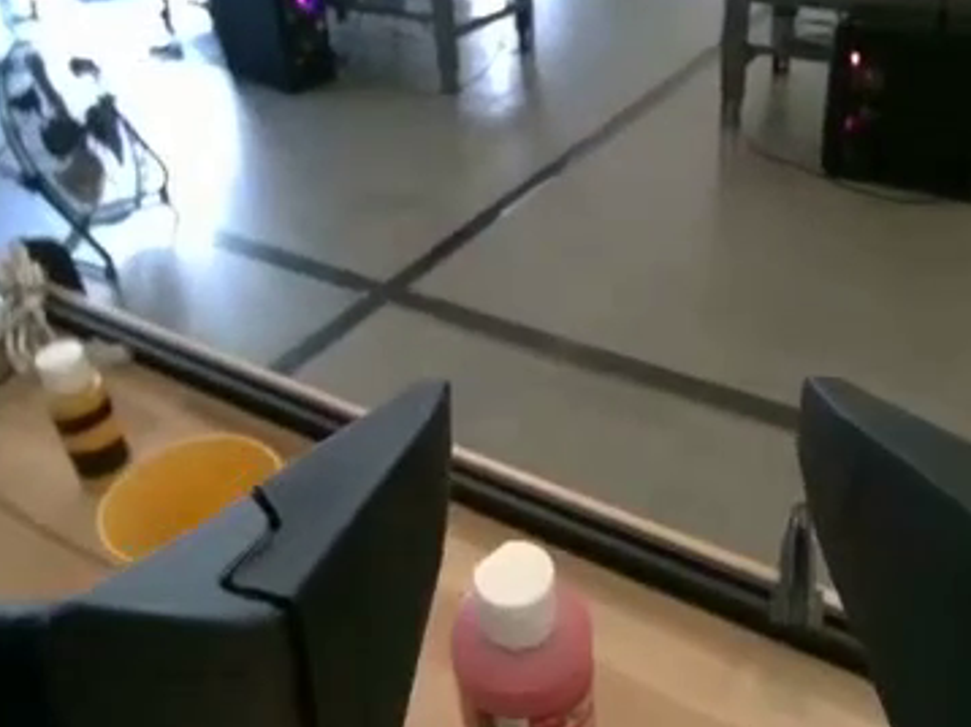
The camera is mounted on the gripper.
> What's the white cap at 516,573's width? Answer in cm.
2.6 centimeters
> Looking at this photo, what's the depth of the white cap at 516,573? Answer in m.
0.288 meters
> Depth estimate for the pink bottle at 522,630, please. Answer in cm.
28.3 centimeters
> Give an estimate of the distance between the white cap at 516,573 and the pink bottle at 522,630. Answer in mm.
18 millimeters
